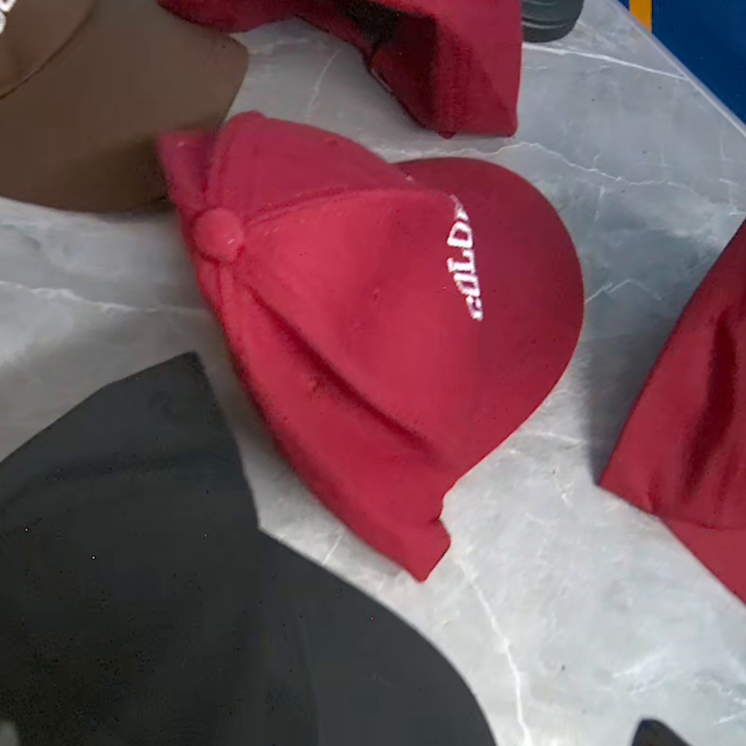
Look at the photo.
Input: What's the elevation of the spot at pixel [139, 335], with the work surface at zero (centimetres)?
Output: 0
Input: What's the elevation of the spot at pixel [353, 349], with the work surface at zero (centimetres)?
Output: 9
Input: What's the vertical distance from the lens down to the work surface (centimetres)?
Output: 26
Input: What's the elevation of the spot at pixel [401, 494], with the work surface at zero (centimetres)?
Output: 4
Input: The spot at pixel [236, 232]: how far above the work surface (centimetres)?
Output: 11
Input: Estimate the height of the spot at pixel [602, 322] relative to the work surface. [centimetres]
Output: 0
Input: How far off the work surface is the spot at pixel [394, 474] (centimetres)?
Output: 5
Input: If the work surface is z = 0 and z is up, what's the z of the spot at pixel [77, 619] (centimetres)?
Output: 10
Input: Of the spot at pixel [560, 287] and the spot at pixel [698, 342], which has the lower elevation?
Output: spot at pixel [560, 287]
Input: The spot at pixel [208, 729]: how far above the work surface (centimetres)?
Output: 8
